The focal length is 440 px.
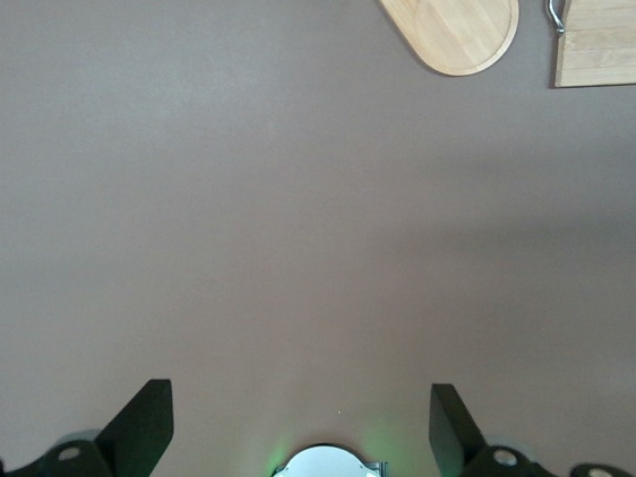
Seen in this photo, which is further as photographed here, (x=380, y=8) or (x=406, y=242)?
(x=406, y=242)

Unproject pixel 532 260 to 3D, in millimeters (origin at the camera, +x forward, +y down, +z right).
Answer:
(631, 32, 314)

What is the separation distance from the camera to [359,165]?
608 mm

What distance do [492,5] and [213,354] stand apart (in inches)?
24.83

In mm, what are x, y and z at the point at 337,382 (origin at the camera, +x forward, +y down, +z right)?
(702, 232, 32)

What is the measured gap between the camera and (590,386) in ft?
2.238

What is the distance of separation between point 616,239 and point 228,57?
0.599 m

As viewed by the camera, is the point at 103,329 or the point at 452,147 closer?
the point at 452,147

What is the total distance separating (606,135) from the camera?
22.81 inches

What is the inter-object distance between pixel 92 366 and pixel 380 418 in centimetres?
47.9

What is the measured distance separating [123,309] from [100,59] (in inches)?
14.25

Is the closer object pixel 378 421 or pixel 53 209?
pixel 53 209

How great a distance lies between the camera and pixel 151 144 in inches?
24.16

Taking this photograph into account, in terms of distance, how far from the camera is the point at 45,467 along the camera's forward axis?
10.2cm

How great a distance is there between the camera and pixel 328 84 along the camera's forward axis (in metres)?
0.581

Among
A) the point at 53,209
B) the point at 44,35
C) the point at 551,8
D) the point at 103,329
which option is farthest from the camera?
the point at 103,329

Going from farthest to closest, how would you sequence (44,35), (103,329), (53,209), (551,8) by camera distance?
1. (103,329)
2. (53,209)
3. (44,35)
4. (551,8)

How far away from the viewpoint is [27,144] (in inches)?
24.51

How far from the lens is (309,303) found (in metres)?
0.667

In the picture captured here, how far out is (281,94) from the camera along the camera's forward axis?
1.927ft

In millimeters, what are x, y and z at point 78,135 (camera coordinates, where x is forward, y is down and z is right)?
(615, -144, -332)

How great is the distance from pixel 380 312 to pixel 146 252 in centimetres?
36.3

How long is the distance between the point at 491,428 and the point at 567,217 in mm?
367
